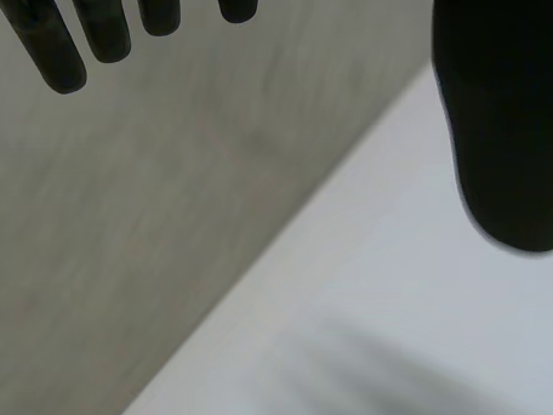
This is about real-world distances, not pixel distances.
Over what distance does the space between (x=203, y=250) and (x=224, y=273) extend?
0.137 ft

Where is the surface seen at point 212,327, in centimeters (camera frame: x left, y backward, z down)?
(7.5, -56.3, 14.0)

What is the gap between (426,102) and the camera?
1.996ft

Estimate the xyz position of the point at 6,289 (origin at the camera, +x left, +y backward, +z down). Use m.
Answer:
(0.296, -0.506, 0.090)

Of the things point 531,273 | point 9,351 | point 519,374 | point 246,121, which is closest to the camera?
point 519,374

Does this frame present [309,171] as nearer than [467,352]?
No

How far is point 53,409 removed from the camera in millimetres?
531

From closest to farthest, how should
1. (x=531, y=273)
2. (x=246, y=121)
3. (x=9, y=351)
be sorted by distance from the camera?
(x=531, y=273) < (x=9, y=351) < (x=246, y=121)

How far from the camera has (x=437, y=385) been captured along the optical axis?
0.919 feet

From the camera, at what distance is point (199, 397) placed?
0.46 meters

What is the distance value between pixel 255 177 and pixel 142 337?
0.24 metres

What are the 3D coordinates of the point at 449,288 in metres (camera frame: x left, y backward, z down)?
(-0.116, -0.332, 0.054)

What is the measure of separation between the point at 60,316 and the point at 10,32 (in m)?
0.32

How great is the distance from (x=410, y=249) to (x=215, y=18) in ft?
1.25

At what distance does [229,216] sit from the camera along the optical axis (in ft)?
1.99

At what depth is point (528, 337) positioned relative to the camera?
263 millimetres

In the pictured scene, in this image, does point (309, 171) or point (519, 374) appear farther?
point (309, 171)

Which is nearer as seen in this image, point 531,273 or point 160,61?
point 531,273

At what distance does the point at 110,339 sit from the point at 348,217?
1.014ft

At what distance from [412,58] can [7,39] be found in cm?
54.3

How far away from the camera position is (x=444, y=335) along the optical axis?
0.30 meters

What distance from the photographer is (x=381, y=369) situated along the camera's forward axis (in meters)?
0.32

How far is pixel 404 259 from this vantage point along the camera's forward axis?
1.283ft
